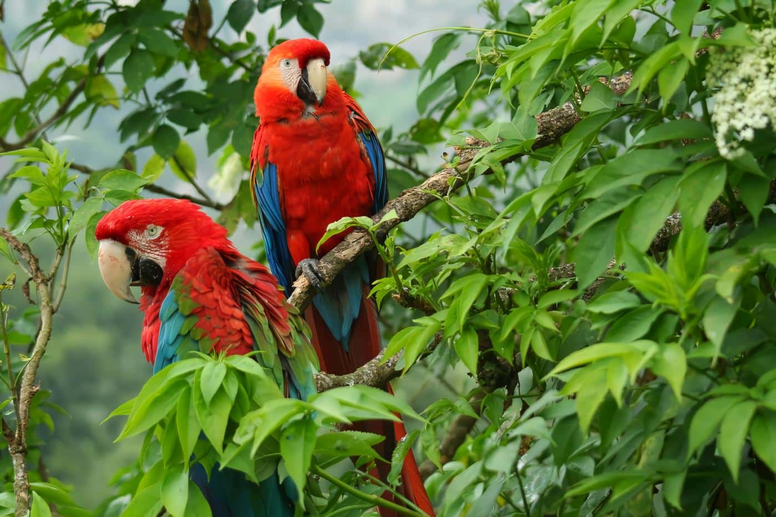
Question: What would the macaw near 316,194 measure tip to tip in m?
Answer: around 0.8m

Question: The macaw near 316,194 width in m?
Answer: around 0.2m

